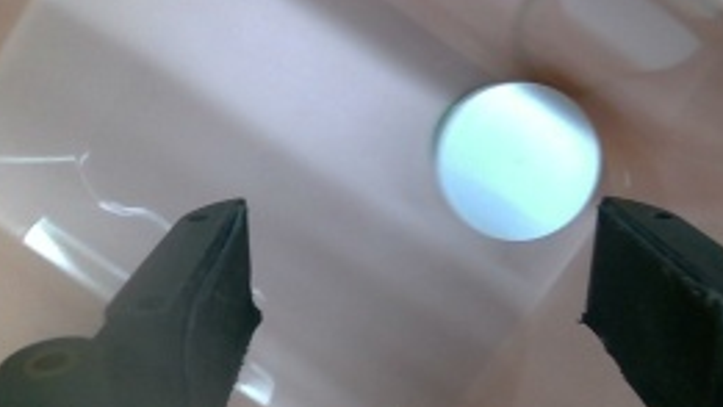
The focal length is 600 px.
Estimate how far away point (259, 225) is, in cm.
21.2
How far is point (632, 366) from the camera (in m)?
0.090
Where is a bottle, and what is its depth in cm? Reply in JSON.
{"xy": [516, 161], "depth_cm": 15.0}
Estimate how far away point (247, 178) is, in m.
0.210
